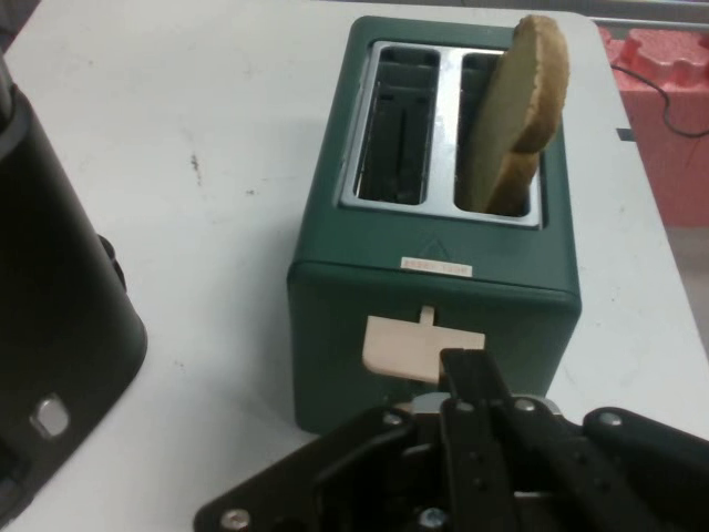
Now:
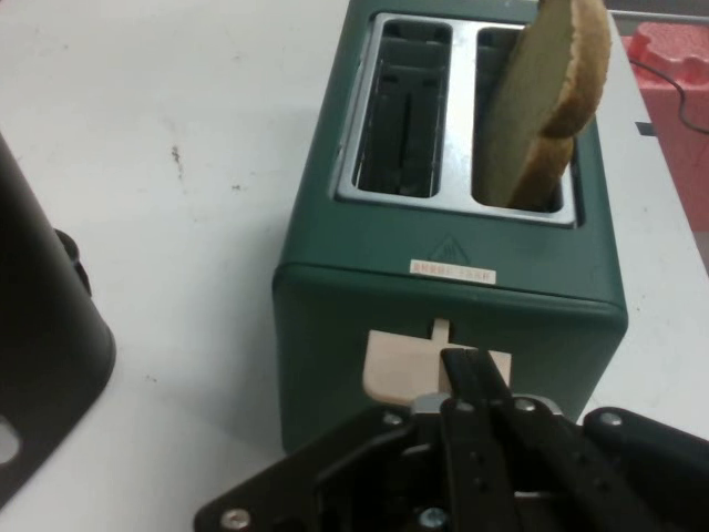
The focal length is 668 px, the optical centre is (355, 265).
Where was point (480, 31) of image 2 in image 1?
[464, 56]
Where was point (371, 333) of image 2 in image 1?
[369, 317]
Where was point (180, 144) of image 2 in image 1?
[198, 153]
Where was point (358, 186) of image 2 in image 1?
[358, 195]
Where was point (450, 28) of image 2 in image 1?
[438, 53]
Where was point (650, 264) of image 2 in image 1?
[625, 259]
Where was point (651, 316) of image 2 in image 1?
[625, 306]
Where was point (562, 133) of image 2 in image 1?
[528, 150]
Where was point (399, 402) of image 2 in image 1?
[393, 375]
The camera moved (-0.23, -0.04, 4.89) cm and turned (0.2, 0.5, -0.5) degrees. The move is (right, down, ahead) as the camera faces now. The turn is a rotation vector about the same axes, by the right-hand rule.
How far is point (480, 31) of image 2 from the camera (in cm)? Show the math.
In image 1: (464, 56)
Lens distortion: small
Without the rotation = (464, 56) rotated by (-0.2, -0.5, 0.5) degrees = (460, 60)
Shift in y = 60 − 31 = 29 px
Pixels from centre = 60 − 265 = -205 px
Depth = (focal length × move down − pixels from centre × move ahead) ÷ shift = (668 × (-0.04) − (-205) × 4.89) ÷ 29 = (-26.72 − (-1002.45)) ÷ 29 = 975.73 ÷ 29 = 33.6 cm
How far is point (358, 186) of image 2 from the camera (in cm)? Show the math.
In image 1: (358, 195)
Lens distortion: small
Without the rotation = (358, 195) rotated by (-0.2, -0.5, 0.5) degrees = (353, 197)
Shift in y = 197 − 186 = 11 px
Pixels from centre = 197 − 265 = -68 px
Depth = (focal length × move down − pixels from centre × move ahead) ÷ shift = (668 × (-0.04) − (-68) × 4.89) ÷ 11 = (-26.72 − (-332.52)) ÷ 11 = 305.8 ÷ 11 = 27.8 cm
